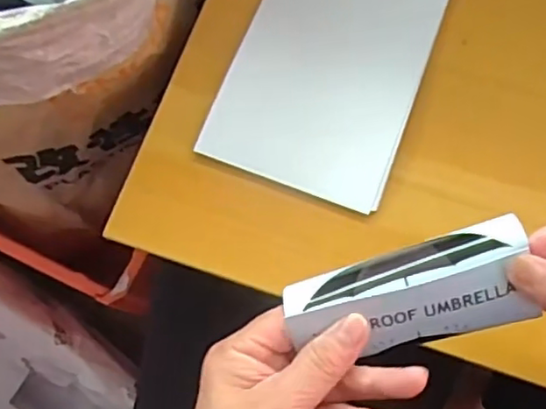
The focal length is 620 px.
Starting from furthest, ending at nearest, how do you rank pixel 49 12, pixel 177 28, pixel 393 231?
pixel 177 28, pixel 393 231, pixel 49 12

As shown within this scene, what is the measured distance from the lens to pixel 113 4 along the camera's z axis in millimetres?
355

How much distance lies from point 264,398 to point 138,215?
16.3 centimetres

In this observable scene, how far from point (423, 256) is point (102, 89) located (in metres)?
0.259

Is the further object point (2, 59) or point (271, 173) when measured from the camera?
point (271, 173)

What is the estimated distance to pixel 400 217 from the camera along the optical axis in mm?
383

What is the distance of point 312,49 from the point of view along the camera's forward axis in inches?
15.86

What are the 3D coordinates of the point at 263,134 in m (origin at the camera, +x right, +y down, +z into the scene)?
(-0.006, -0.046, 0.402)

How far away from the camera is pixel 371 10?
40.6cm

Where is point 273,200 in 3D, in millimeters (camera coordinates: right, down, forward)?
(1, -2, 397)

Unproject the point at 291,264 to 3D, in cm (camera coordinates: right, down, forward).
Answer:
(1.2, 3.8, 38.5)

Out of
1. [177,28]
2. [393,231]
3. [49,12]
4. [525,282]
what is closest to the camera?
[525,282]

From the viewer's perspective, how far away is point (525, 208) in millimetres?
388

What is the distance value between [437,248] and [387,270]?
27 mm

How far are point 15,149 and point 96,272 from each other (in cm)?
34.2

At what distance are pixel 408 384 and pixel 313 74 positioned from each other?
213mm

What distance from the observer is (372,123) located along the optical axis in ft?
1.292

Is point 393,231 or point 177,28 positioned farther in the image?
point 177,28

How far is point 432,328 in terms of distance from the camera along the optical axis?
0.962 ft

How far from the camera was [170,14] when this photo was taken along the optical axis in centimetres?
45.0

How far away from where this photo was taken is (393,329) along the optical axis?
0.967ft

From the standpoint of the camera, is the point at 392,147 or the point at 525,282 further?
the point at 392,147

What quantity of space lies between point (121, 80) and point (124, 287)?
274mm
